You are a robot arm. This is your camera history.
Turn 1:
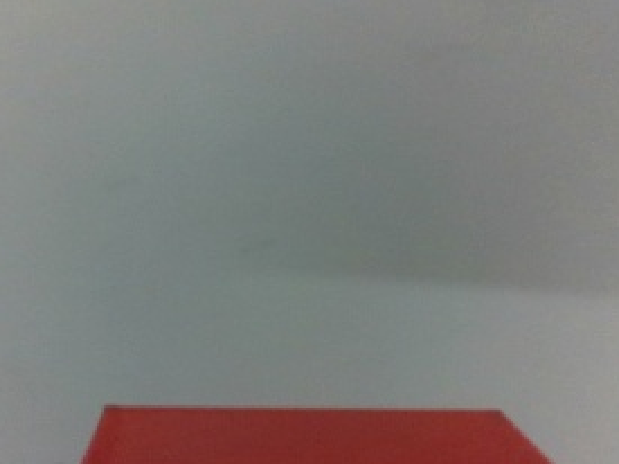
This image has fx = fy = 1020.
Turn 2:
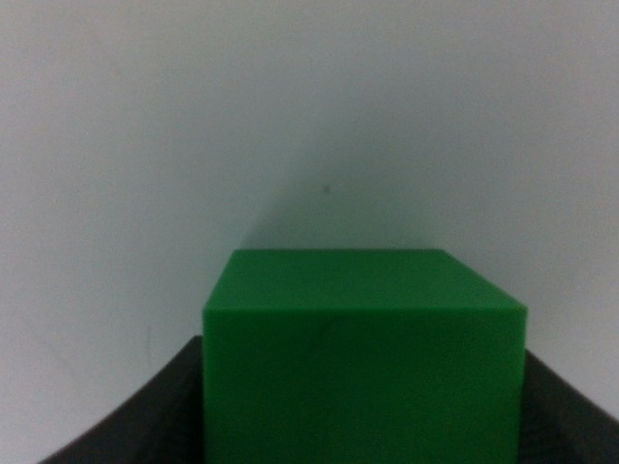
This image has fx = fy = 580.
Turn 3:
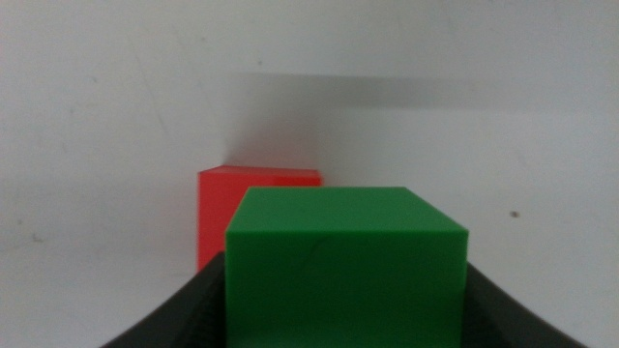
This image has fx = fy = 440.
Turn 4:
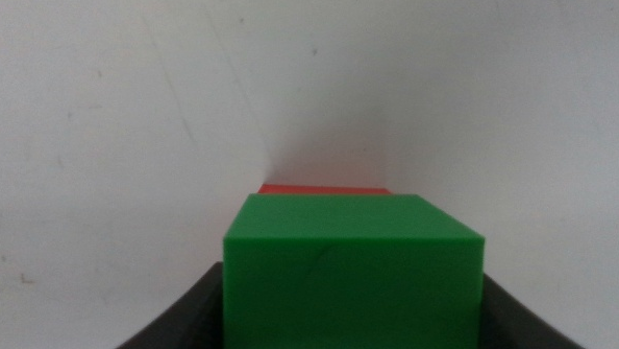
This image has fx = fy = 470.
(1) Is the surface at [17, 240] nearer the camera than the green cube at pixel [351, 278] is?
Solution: no
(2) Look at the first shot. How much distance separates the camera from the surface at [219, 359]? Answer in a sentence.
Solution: I'd say 8.1 inches.
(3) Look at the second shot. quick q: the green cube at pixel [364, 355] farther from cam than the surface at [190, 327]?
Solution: no
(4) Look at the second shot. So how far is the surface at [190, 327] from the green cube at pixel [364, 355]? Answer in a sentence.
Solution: I'd say 2.7 inches.
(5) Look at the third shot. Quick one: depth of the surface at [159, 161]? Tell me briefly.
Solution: Somewhere near 8.9 inches.
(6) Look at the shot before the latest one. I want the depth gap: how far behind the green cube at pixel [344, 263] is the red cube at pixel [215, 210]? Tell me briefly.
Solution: Roughly 3.9 inches.
